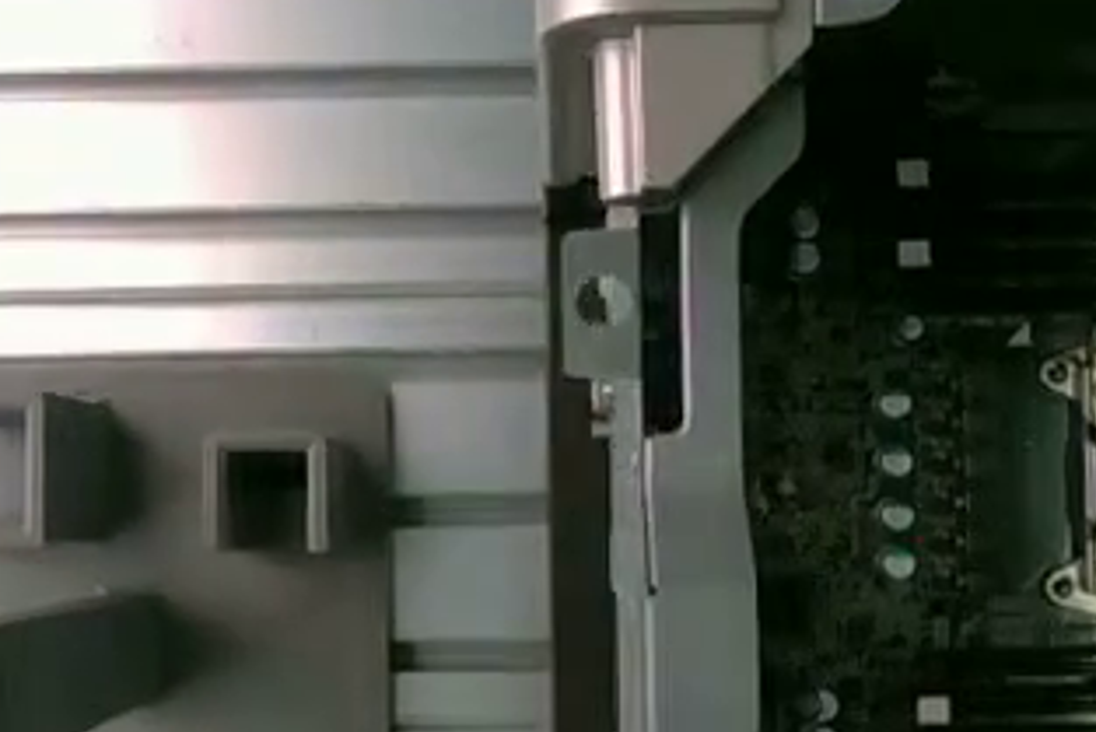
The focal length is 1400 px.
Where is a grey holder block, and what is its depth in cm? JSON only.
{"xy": [75, 485], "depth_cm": 35.8}
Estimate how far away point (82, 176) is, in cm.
38.6
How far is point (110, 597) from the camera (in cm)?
36.2
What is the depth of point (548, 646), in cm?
38.2
